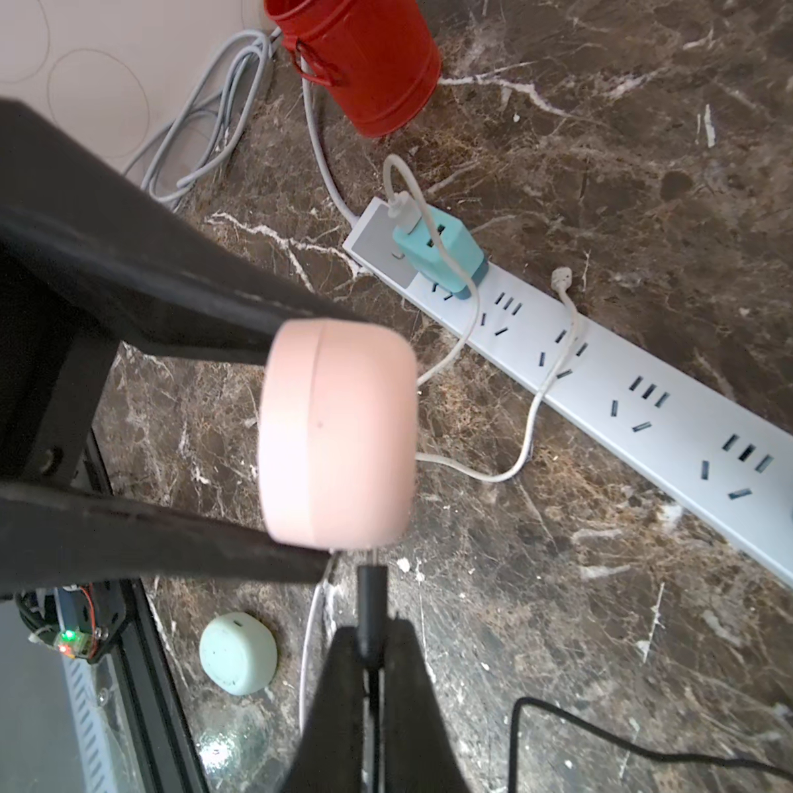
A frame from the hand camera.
> If we want the white power strip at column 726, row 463 and the red cup less likely to touch, which way should the white power strip be nudged sideways in the picture, right or left?
[a] right
[b] left
a
> Suppose the red cup leans over sideways onto the white power strip. Which side of the red cup should be propped, left or right, camera's view?
[a] right
[b] left
a
> Suppose the image is a map with north at the top. Is the white power strip north of the red cup?
[a] no
[b] yes
a
> A rangefinder aimed at the white power strip accidentally measured the red cup instead. Is the resulting reading for the white power strip too high or too low?
[a] too low
[b] too high
b
> Would a depth camera at this viewpoint give the white power strip a greater depth reading than the red cup?
[a] no
[b] yes
a
